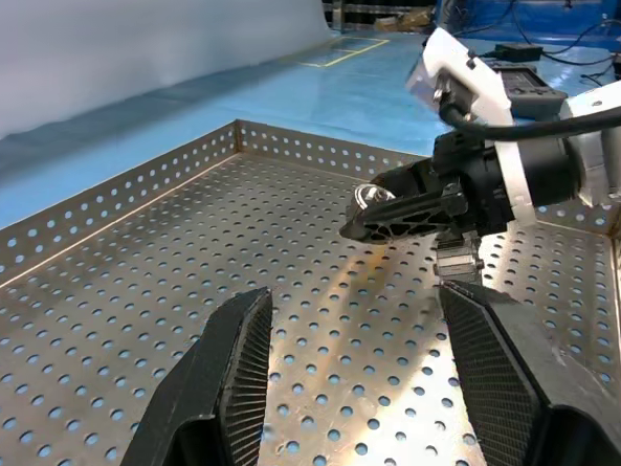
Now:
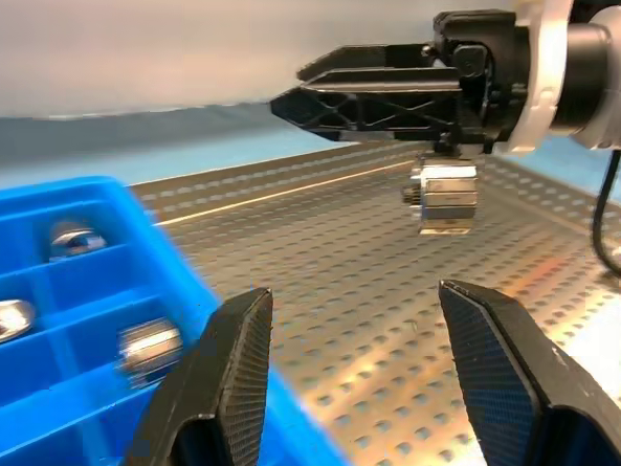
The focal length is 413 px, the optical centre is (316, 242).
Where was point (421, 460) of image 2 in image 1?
out of view
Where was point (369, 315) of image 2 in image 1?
hidden
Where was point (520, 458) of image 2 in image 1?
on the gripper
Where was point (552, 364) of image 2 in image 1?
on the gripper
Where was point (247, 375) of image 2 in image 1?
on the gripper
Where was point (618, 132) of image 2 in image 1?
moved
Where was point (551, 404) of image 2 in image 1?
on the gripper
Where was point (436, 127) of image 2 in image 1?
moved
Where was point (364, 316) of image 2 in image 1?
hidden
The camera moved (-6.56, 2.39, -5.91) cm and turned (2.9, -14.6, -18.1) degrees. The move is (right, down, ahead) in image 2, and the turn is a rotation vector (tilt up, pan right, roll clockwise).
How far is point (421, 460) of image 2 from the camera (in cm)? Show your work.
In image 1: out of view, so can't triangulate
Depth by eye ≈ 26.7 cm
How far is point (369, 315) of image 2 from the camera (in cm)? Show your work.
In image 1: hidden, so can't triangulate
Depth by eye ≈ 36.8 cm
